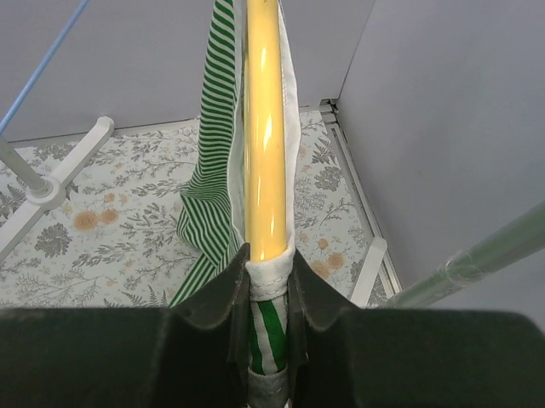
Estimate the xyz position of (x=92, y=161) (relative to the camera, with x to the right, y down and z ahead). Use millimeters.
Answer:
(-352, -90, 649)

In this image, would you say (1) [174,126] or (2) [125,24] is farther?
(1) [174,126]

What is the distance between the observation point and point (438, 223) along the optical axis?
0.513 m

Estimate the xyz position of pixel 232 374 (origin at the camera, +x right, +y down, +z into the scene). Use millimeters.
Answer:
(-8, 32, 64)

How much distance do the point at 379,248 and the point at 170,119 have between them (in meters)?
0.508

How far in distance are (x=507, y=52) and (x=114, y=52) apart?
565mm

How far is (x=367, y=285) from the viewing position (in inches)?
22.91

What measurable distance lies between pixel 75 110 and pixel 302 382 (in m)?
0.732

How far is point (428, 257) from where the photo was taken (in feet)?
1.793

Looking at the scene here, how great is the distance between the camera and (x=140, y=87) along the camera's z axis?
0.633 metres

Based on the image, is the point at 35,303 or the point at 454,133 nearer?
the point at 454,133

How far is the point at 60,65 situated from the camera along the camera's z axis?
0.554 meters

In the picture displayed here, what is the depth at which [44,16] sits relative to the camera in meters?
0.479

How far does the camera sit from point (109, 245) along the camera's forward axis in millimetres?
583

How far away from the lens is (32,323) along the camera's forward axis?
0.033m

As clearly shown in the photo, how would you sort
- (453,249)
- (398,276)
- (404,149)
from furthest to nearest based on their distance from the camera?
1. (398,276)
2. (404,149)
3. (453,249)

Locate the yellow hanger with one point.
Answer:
(266, 127)

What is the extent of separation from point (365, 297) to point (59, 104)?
66.2 centimetres
